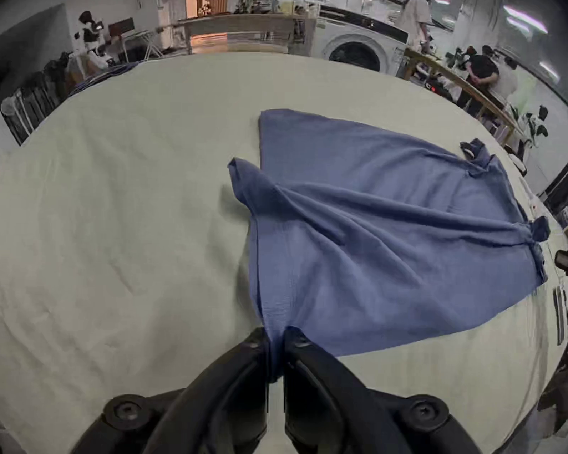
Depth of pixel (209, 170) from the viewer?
About 0.209 m
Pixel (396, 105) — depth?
About 0.423 m
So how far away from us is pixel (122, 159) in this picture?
About 0.204 m
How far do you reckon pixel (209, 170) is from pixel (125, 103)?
About 0.337 m
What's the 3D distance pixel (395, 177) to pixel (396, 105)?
About 0.365 m
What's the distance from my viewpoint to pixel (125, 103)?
About 0.294 m
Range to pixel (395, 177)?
About 0.223 m
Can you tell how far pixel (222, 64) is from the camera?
About 0.455 m
